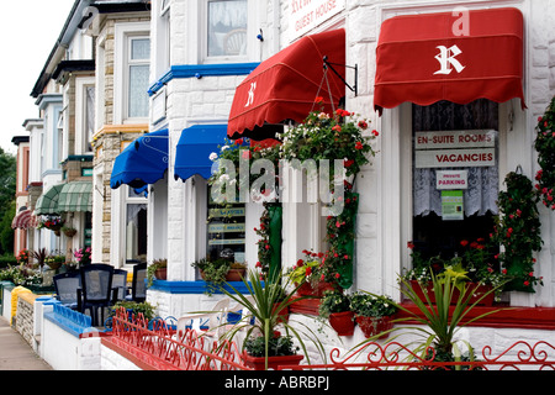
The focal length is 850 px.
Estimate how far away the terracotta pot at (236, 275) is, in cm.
1322.7
